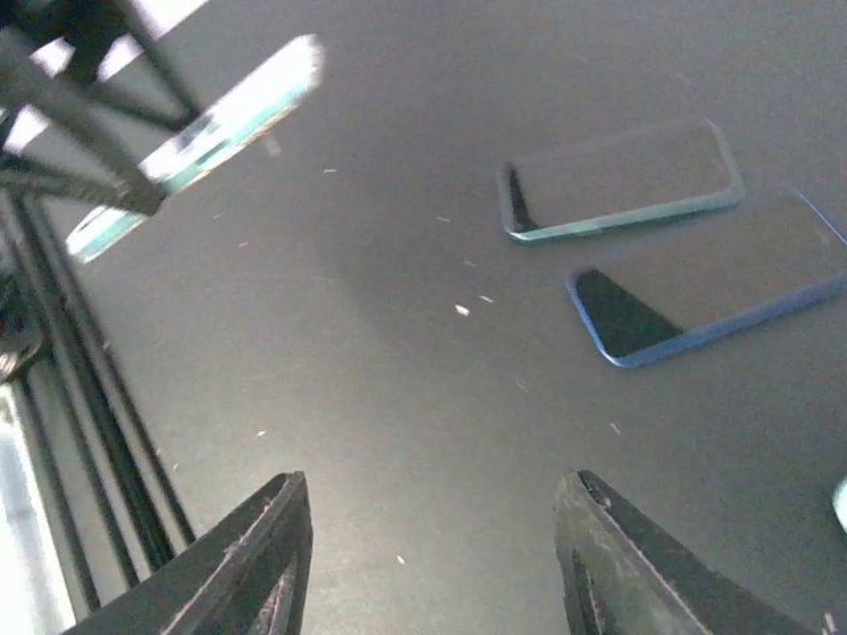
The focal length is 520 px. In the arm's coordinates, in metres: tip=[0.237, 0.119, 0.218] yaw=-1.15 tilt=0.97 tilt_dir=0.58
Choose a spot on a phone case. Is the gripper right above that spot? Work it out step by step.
Phone case: pixel (834, 285)
Spot straight below the gripper: (524, 562)
Gap right in the image ≈ 0.184 m
Gap up in the image ≈ 0.137 m
Image right, in the arm's axes = (cos(yaw), sin(yaw)) = (cos(-1.15), sin(-1.15)) = (0.408, -0.913)
Image up, in the arm's axes = (-sin(yaw), cos(yaw)) = (0.913, 0.408)
Move = gap right × image right + gap up × image up = 0.184 × (0.408, -0.913) + 0.137 × (0.913, 0.408) = (0.200, -0.112) m
Target = tip + move = (0.237, 0.119) + (0.200, -0.112) = (0.437, 0.007) m
Length of the move = √(0.200² + (-0.112)²) = 0.229 m
Lined up (within 0.02 m)? 0.229 ≥ 0.02, so no
